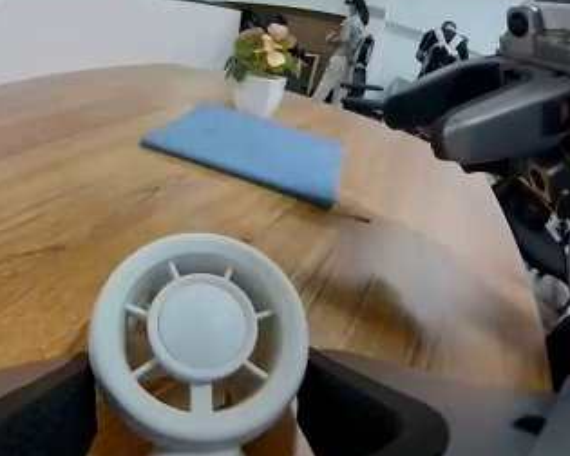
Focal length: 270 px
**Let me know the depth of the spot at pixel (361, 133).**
Roughly 53.2 cm.

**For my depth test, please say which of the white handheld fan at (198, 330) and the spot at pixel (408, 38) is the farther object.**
The spot at pixel (408, 38).

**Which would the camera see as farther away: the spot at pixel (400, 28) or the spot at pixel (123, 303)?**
The spot at pixel (400, 28).

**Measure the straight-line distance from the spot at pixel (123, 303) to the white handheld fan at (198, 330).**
Roughly 2.9 cm.

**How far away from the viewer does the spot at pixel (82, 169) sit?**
Roughly 20.4 cm.

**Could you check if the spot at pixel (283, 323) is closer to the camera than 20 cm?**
Yes.

